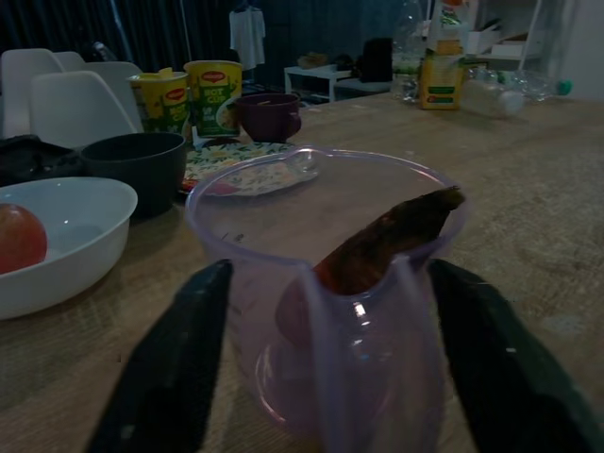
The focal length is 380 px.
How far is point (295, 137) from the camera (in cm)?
58.9
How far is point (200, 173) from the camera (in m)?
0.448
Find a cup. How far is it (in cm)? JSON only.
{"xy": [269, 117], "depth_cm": 50.3}
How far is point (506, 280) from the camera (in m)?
0.254
